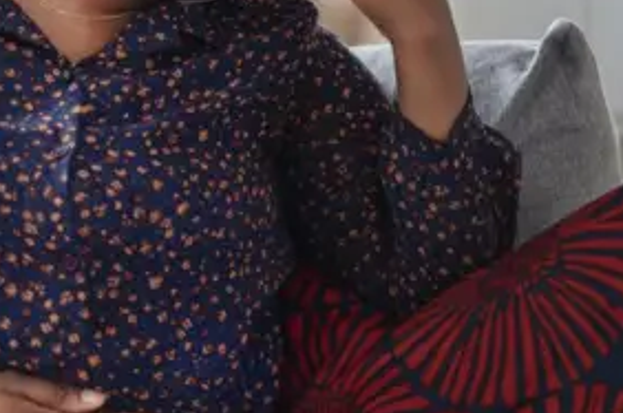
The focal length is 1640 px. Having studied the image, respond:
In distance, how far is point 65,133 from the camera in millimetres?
1119

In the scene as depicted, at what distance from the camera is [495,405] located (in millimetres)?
1104

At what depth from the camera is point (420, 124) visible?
1187 mm

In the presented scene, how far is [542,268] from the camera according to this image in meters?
1.15

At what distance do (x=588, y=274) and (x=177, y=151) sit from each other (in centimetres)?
30

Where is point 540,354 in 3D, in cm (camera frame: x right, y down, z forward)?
(15, 10, 111)

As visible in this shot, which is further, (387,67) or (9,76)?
(387,67)

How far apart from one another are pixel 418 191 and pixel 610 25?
17.1ft

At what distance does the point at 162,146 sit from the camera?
1137mm

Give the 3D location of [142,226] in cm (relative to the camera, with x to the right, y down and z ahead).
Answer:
(-11, 1, 111)

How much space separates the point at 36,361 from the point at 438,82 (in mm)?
343

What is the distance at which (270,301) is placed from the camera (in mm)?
1193

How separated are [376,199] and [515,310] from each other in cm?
16

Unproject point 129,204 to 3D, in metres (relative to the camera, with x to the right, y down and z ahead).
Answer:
(-0.12, 0.00, 1.11)

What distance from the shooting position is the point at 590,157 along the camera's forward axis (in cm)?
131

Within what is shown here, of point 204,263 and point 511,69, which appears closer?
point 204,263

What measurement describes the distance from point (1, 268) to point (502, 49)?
0.49 metres

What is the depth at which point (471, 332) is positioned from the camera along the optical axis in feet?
3.71

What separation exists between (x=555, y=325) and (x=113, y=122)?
1.10 feet

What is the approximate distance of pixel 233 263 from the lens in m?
1.14
